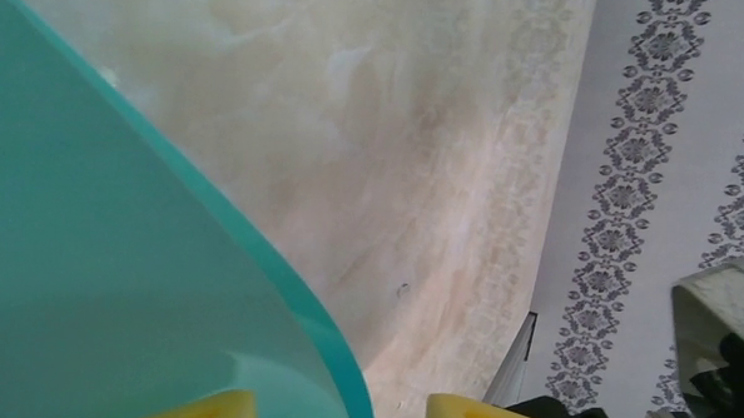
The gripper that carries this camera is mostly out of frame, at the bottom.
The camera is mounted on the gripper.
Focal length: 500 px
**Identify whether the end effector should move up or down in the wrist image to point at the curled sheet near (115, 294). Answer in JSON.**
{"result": "up"}

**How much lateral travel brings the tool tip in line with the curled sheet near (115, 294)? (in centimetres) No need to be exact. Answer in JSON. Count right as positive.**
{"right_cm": -4}

